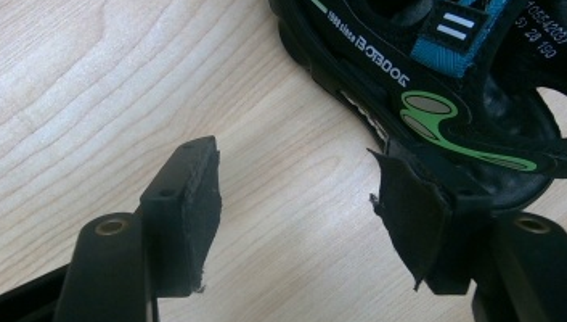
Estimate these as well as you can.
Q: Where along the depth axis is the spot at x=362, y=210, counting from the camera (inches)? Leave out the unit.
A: 7.2
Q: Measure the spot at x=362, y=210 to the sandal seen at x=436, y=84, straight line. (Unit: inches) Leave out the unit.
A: 3.2
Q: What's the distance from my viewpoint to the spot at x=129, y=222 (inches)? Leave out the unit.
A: 2.9
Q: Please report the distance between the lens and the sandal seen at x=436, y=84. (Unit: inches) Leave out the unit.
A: 4.8
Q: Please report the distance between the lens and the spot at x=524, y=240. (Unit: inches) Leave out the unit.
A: 2.6
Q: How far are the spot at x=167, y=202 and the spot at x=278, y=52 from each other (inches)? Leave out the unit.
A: 4.9
